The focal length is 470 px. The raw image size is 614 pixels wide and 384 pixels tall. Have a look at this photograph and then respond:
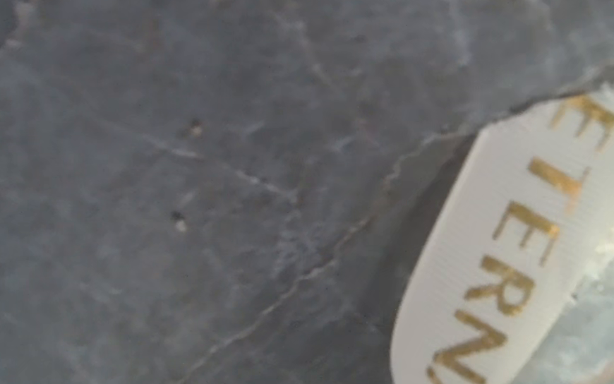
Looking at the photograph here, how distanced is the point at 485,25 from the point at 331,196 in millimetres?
32

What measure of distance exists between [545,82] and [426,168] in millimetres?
21

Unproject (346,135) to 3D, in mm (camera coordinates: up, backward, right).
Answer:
(8, -71, 6)

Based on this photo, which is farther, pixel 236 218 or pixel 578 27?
pixel 236 218

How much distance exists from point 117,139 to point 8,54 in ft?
0.054

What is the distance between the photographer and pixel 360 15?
65 mm

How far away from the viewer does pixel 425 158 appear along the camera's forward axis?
7.0 cm

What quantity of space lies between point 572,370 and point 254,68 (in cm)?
7.4

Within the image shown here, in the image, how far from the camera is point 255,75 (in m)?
0.070

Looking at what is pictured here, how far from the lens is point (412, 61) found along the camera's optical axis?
6.5 cm

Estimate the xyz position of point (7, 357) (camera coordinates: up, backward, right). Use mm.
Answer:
(-28, -98, -52)

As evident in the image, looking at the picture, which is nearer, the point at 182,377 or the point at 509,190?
the point at 509,190

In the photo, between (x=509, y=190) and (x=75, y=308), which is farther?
(x=75, y=308)

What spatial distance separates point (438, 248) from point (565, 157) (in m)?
0.024

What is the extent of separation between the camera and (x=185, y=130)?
75 mm

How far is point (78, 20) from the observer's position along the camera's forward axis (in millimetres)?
72

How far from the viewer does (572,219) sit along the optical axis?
2.67 inches

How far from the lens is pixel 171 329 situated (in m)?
0.090

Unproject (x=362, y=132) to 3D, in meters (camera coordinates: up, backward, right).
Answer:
(0.008, -0.071, 0.009)

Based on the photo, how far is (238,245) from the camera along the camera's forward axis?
8.1 cm

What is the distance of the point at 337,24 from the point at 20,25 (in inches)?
1.66
